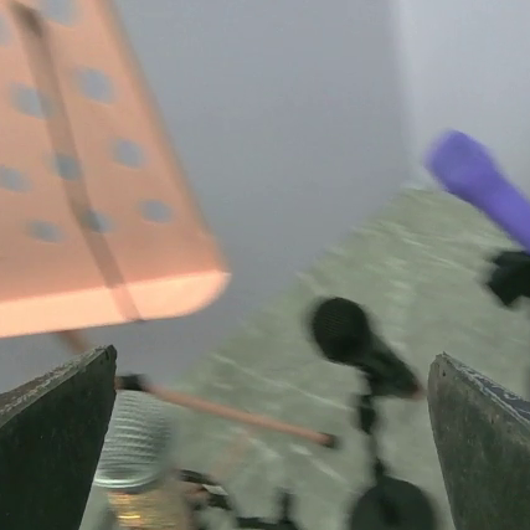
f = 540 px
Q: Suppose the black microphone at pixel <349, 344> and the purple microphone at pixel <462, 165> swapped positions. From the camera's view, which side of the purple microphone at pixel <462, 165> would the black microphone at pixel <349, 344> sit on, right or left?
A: right
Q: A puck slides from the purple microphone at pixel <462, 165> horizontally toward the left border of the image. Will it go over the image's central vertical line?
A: yes
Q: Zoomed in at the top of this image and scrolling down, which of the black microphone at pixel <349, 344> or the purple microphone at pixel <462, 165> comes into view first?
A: the purple microphone
